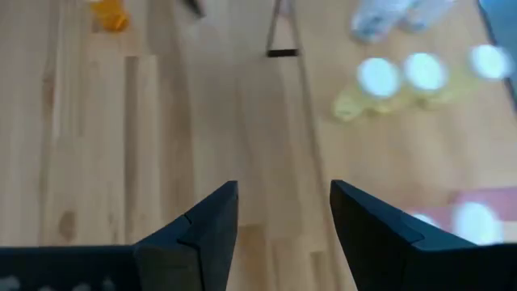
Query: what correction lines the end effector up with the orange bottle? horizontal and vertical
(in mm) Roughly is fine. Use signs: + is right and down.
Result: (-215, -100)
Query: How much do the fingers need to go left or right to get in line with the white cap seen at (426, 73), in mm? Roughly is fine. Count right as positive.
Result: +97
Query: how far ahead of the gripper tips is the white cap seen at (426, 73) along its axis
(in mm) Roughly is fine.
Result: 83
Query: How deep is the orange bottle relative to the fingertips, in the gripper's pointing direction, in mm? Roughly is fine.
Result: 287
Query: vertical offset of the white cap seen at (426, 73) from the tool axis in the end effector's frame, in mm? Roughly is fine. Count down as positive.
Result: -40
